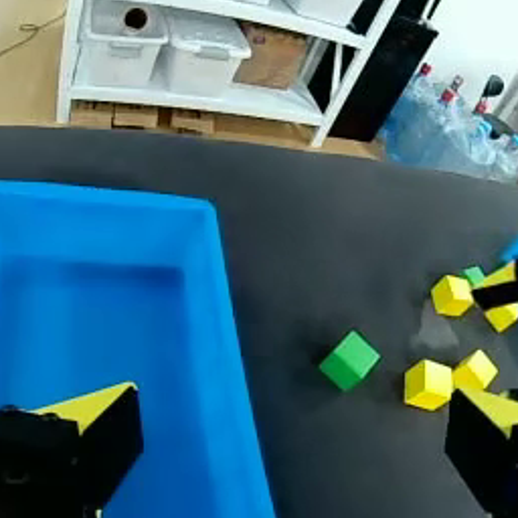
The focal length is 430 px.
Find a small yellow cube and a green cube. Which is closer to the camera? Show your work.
Small yellow cube: pixel (450, 296), depth ≈ 40.8 cm
Green cube: pixel (351, 359), depth ≈ 30.5 cm
Depths: 30.5 < 40.8
Answer: green cube
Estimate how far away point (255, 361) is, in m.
0.305
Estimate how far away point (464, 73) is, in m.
2.278
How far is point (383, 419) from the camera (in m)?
0.312
